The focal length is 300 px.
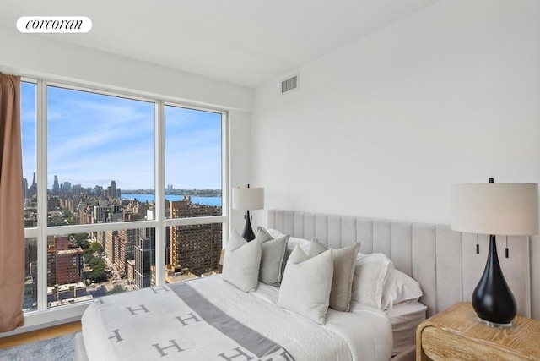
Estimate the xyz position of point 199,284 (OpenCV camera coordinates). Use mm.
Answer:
(-641, 944, 2730)

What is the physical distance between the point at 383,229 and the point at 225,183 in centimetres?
251

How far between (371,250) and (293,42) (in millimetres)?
2160

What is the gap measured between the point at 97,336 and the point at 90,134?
97.0 inches

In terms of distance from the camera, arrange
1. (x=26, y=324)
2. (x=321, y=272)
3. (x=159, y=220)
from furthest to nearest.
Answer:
(x=159, y=220)
(x=26, y=324)
(x=321, y=272)

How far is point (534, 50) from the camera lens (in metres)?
1.90

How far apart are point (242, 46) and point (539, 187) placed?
2.75 meters

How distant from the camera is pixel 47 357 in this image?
2.58m

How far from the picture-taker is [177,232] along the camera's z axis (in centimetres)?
405

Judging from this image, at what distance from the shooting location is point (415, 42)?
2.51 metres

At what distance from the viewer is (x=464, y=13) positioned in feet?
7.24

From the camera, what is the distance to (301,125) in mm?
3617

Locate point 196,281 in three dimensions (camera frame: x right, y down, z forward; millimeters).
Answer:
(-695, 945, 2826)

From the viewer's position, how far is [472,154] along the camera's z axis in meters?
2.17

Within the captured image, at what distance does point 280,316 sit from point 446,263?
4.15 feet

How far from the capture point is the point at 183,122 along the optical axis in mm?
4176

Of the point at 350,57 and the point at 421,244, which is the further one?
the point at 350,57

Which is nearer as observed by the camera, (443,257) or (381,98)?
(443,257)

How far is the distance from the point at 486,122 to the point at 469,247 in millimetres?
878

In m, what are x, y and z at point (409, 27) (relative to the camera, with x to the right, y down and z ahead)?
(1.18, -1.30, 2.55)

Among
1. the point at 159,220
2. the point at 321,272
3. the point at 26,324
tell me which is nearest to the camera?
the point at 321,272

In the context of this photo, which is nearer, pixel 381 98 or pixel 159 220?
pixel 381 98

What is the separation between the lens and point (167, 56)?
3.39 meters
